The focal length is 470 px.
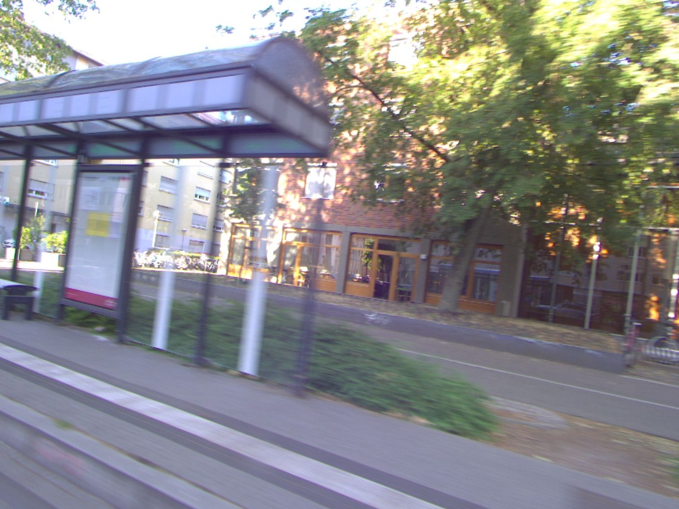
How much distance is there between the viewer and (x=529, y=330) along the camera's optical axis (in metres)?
13.2

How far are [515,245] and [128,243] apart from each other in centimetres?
1378

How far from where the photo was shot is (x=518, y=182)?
1129 cm

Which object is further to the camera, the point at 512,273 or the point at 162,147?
the point at 512,273

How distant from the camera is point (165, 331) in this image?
5.33 meters

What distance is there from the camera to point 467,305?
69.0ft

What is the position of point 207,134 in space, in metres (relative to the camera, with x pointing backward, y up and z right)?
(-5.25, 1.29, -1.49)

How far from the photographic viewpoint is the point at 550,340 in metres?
11.7

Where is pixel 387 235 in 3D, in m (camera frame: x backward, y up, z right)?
(-22.75, 0.84, 2.24)

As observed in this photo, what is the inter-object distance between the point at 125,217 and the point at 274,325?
7.58 feet

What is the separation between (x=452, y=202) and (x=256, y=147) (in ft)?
29.6

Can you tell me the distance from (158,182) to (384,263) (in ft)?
84.4

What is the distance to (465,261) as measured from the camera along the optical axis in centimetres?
1519

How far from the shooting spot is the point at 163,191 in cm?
4546

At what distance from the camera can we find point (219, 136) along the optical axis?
5.11m

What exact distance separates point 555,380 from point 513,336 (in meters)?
2.41

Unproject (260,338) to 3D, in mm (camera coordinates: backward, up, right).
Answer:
(-5571, -967, -944)

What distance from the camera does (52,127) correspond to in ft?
15.1

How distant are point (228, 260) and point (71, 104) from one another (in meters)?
22.9

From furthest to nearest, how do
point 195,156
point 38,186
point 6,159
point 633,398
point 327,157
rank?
point 38,186 > point 633,398 > point 6,159 > point 195,156 > point 327,157

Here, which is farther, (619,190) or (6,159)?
(619,190)

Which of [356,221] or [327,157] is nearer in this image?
[327,157]

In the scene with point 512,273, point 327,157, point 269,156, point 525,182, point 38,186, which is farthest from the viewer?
point 38,186
